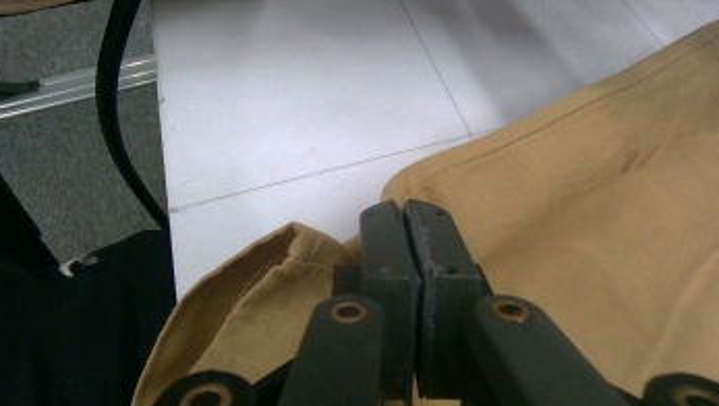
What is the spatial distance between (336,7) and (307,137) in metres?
0.07

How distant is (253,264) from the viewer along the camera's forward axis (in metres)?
0.12

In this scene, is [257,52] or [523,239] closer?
[523,239]

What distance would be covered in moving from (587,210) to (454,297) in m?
0.09

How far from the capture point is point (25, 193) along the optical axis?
2.844 feet

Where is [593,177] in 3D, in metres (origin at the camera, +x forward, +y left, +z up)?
(0.152, -0.079, 0.009)

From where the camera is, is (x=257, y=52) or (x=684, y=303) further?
(x=257, y=52)

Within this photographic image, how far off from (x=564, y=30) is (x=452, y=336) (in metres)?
0.16

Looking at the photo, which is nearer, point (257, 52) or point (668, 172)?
point (668, 172)

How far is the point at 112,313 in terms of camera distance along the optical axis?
0.24m

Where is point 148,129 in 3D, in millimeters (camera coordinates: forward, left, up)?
(918, 430, 150)

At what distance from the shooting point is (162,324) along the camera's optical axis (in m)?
0.24

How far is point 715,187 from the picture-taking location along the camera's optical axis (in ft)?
0.50

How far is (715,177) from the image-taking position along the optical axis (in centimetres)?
15.4

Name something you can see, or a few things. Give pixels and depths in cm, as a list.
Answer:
- trousers (593, 222): 14.0 cm

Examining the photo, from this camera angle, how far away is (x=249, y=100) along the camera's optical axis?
172mm

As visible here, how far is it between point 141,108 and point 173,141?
2.920ft

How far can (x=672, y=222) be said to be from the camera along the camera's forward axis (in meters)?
0.14
